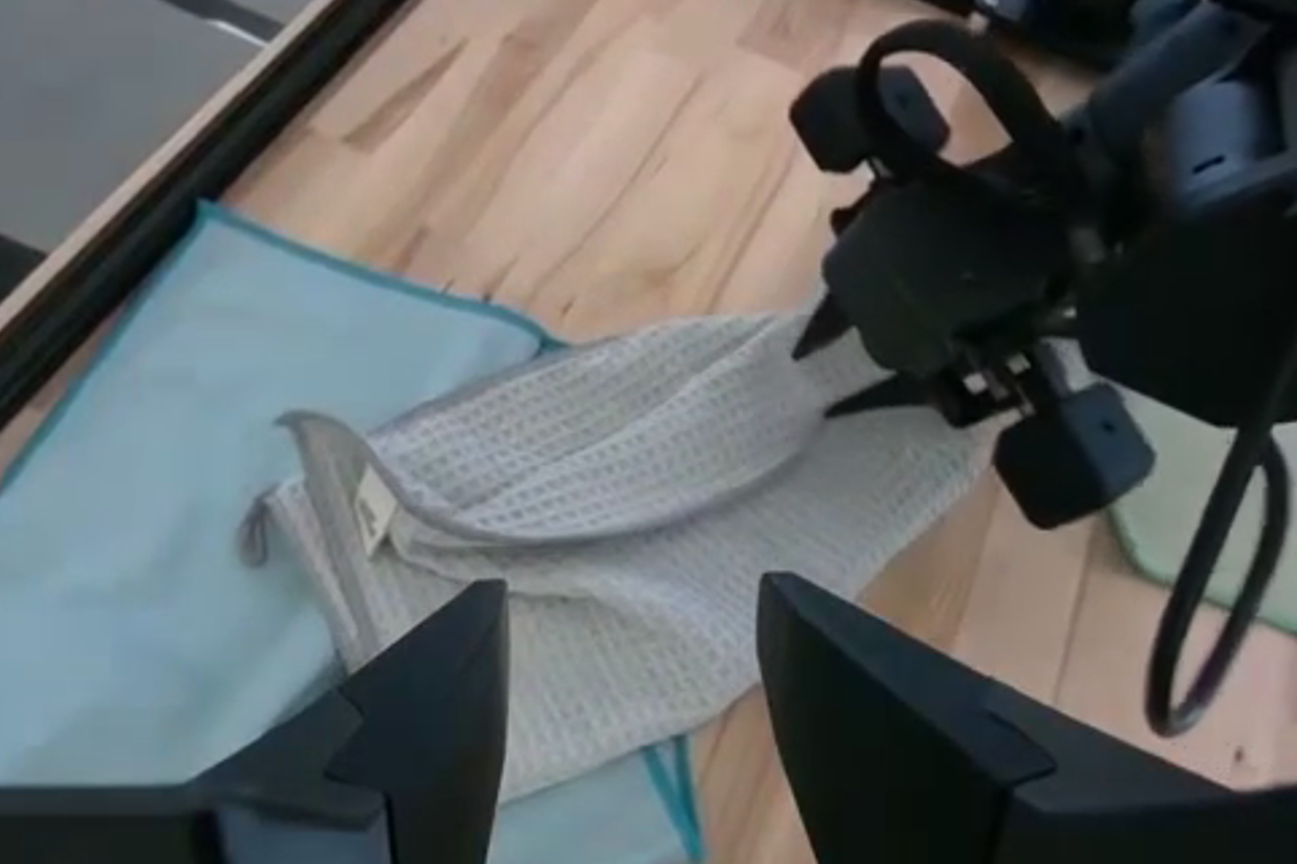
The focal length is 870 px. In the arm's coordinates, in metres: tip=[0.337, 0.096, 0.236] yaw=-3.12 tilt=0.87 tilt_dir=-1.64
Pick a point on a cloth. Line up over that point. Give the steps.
Cloth: pixel (628, 477)
Going straight down, the gripper lands at: (511, 839)
Error right in the picture ≈ 0.048 m
Error up in the picture ≈ 0.148 m
Picture right, in the arm's axes = (cos(yaw), sin(yaw)) = (cos(-3.12), sin(-3.12)) = (-1.000, -0.022)
Picture up, in the arm's axes = (-sin(yaw), cos(yaw)) = (0.022, -1.000)
Move = error right × picture right + error up × picture up = 0.048 × (-1.000, -0.022) + 0.148 × (0.022, -1.000) = (-0.045, -0.149) m
Target = tip + move = (0.337, 0.096) + (-0.045, -0.149) = (0.292, -0.053) m
Length of the move = √((-0.045)² + (-0.149)²) = 0.156 m
Lined up already (within 0.02 m)? 0.156 ≥ 0.02, so no
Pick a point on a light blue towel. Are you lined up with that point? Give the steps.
Light blue towel: pixel (95, 655)
Going straight down, the gripper lands at: (511, 839)
Error right in the picture ≈ -0.163 m
Error up in the picture ≈ 0.063 m
Picture right, in the arm's axes = (cos(yaw), sin(yaw)) = (cos(-3.12), sin(-3.12)) = (-1.000, -0.022)
Picture up, in the arm's axes = (-sin(yaw), cos(yaw)) = (0.022, -1.000)
Move = error right × picture right + error up × picture up = -0.163 × (-1.000, -0.022) + 0.063 × (0.022, -1.000) = (0.164, -0.059) m
Target = tip + move = (0.337, 0.096) + (0.164, -0.059) = (0.501, 0.037) m
Length of the move = √(0.164² + (-0.059)²) = 0.174 m
Lined up (within 0.02 m)? 0.174 ≥ 0.02, so no
